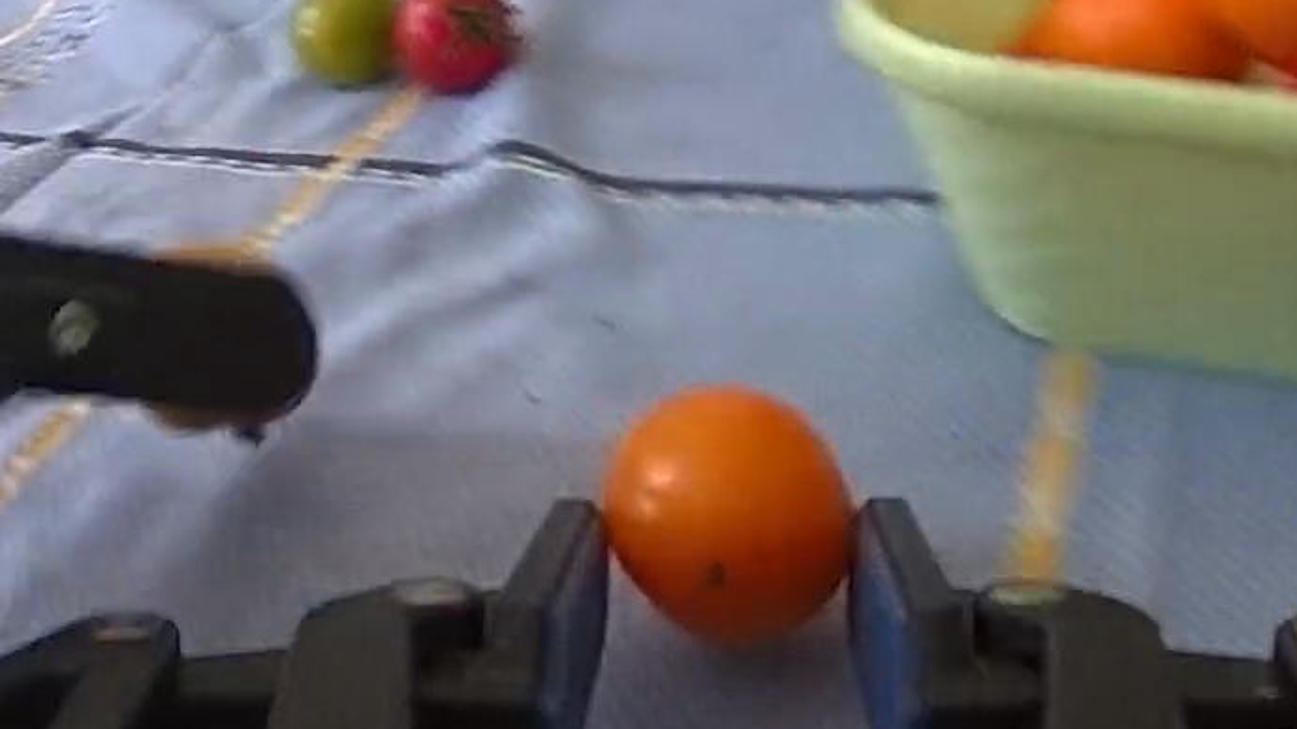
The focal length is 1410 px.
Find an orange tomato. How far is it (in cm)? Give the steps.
Location: (726, 493)
Edges: (646, 413), (814, 615)
Span in the image = sqrt((814 - 646)^2 + (615 - 413)^2) = 263 px
Actual span: about 2.6 cm
Depth = focal length * actual span / span in the image = 1410 * 2.6 / 263 = 13.9 cm
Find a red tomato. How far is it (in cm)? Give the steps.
Location: (453, 27)
Edges: (396, 43), (516, 23)
Span in the image = sqrt((516 - 396)^2 + (43 - 23)^2) = 122 px
Actual span: about 2.8 cm
Depth = focal length * actual span / span in the image = 1410 * 2.8 / 122 = 32.4 cm
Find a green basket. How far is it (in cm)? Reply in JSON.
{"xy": [1123, 213], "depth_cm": 18.8}
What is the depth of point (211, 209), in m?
0.275
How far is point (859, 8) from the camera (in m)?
0.197
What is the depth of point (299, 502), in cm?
19.6
